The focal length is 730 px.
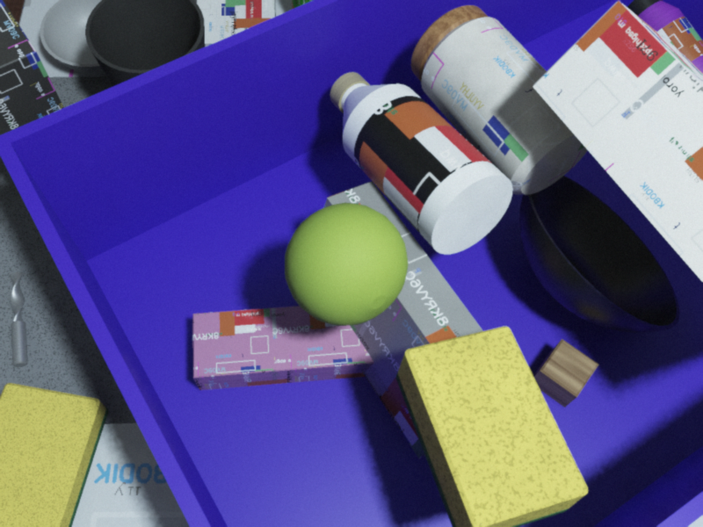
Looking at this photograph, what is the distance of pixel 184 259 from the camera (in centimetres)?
60.8

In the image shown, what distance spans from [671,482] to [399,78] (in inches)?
15.20

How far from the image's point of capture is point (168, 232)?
2.028 ft

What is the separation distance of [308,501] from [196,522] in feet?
0.585

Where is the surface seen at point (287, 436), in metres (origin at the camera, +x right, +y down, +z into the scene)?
(-0.048, 0.130, 0.548)

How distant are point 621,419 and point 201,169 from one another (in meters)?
0.383

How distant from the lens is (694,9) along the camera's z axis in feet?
2.238

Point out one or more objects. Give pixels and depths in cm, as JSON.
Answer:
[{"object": "cube", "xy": [564, 373], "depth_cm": 54.5}, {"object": "bottle", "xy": [421, 162], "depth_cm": 48.1}, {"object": "sponge", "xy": [488, 431], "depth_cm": 40.6}, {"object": "jar", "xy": [495, 97], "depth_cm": 50.2}]

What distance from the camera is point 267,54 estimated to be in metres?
0.521

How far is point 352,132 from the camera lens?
52.3cm

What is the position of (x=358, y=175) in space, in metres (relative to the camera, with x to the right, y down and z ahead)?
(0.007, -0.078, 0.651)

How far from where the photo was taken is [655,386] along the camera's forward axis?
0.578m

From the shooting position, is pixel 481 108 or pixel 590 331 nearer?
pixel 481 108

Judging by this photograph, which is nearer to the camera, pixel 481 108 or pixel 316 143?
pixel 481 108

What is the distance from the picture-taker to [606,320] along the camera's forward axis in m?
0.518

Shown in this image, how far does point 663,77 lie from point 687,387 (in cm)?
28.6

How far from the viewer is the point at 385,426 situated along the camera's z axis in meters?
0.555

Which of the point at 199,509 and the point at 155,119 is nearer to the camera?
the point at 199,509
